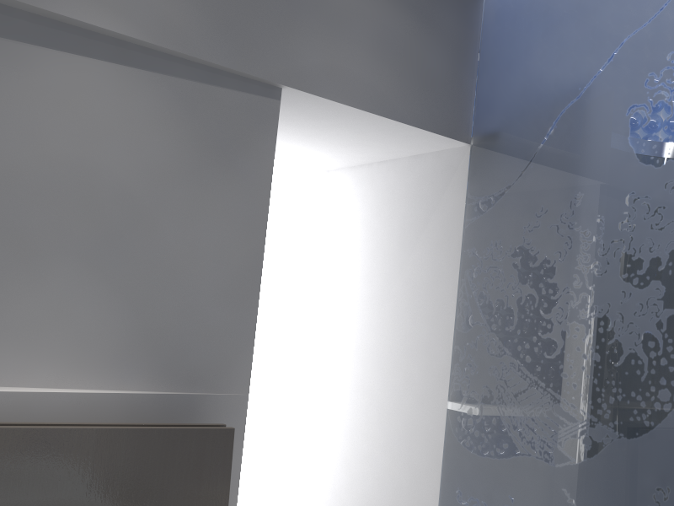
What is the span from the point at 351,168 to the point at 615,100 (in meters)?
1.57

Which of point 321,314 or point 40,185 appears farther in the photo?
point 321,314

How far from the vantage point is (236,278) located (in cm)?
258

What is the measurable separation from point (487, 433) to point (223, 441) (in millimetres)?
1138

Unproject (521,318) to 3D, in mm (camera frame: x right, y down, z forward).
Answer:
(702, 250, 2872)

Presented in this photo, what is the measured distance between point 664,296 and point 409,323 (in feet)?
4.05

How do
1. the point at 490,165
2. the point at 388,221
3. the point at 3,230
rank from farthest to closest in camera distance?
the point at 388,221 > the point at 490,165 > the point at 3,230

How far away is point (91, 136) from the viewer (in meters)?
2.29

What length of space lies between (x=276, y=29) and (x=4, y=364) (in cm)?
144

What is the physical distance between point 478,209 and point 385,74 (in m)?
0.68

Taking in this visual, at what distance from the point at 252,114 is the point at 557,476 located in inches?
65.6

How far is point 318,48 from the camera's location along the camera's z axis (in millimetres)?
2762

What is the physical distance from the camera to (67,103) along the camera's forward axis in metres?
2.25

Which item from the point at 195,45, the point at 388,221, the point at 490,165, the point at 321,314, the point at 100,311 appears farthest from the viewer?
the point at 321,314

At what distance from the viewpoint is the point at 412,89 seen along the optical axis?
3.05m

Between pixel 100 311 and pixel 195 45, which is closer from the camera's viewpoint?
pixel 100 311

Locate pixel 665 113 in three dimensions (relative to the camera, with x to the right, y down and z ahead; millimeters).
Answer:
(1081, -459, 2507)

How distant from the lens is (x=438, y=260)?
3.32 meters

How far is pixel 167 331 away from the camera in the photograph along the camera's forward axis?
2.43 metres

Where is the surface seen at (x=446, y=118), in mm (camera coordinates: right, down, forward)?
(461, -564, 3165)

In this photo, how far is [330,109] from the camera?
9.55 ft

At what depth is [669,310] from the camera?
2398mm

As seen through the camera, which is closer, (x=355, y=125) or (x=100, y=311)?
(x=100, y=311)
